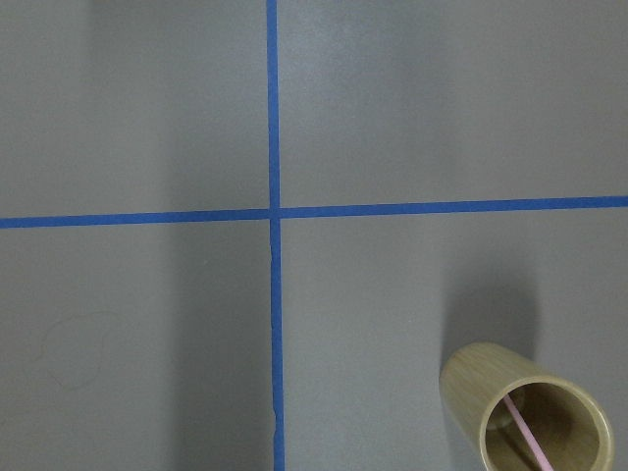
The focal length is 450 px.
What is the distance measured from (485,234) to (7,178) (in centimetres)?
46.3

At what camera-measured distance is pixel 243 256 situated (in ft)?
1.397

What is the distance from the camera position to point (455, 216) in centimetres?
41.5

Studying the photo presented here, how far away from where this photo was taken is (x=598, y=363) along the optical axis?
39.8 cm

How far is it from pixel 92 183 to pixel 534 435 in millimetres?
448

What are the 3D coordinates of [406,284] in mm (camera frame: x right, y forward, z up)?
(83, 414, -46)

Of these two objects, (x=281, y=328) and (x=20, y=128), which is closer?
(x=281, y=328)

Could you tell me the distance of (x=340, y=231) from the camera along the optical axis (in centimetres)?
42.1

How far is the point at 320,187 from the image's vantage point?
425mm

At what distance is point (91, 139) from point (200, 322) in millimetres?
208

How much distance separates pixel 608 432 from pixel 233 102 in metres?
0.391

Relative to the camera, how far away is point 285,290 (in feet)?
1.382

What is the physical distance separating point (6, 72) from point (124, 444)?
38.5cm

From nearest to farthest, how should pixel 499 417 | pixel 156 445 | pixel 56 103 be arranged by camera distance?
pixel 499 417
pixel 156 445
pixel 56 103

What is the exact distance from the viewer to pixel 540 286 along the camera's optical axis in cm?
40.6

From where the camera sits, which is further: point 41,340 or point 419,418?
point 41,340

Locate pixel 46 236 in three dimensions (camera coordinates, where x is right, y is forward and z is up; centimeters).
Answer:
(-26.1, 44.0, -0.3)

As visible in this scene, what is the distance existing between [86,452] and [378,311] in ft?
0.997

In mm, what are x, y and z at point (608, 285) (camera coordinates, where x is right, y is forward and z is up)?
(260, 401, -45)

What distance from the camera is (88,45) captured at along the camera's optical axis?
1.474ft

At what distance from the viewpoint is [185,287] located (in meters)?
0.428

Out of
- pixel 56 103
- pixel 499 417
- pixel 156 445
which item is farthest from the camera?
pixel 56 103

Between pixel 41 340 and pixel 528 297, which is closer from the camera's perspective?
pixel 528 297
